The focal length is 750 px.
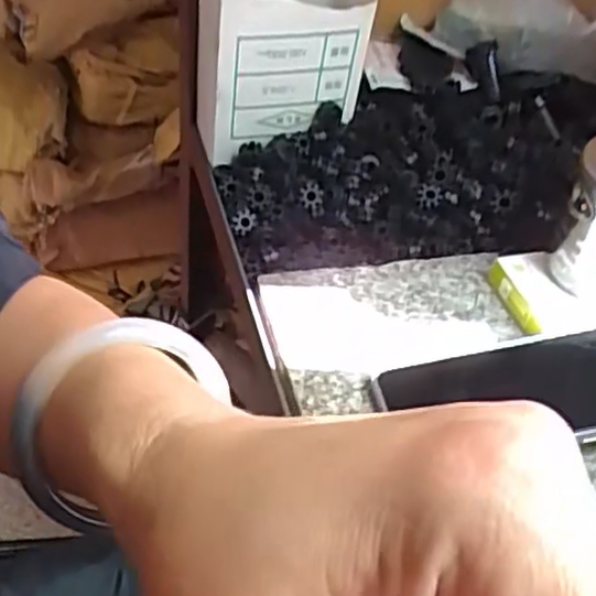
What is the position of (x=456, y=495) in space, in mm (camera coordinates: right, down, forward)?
(22, 28, 106)

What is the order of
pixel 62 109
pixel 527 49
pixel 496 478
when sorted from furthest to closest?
pixel 62 109 > pixel 527 49 > pixel 496 478

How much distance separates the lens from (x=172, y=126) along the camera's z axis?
122.2 cm

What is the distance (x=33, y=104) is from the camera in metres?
1.098

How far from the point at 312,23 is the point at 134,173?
719mm

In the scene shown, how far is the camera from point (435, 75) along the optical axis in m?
0.659

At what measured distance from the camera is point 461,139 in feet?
2.049

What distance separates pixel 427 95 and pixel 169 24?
58.3 centimetres

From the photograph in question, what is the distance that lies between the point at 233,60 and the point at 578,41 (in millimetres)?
261

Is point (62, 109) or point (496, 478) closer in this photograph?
point (496, 478)

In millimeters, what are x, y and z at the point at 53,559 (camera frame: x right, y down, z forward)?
(-177, 188, 508)

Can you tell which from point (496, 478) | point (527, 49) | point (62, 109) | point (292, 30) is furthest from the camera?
point (62, 109)

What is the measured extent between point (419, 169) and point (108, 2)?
60.9 cm

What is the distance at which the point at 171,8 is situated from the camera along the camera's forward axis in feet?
3.517

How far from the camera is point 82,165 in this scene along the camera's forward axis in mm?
1171

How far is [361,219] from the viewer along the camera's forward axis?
2.003ft

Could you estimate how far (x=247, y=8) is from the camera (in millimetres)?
551

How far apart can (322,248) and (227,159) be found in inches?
4.70

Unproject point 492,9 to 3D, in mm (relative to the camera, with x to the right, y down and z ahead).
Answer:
(153, -226, 671)

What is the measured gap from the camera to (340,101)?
63.4cm

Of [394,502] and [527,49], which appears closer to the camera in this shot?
[394,502]

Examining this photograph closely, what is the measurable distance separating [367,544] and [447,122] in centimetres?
56.0
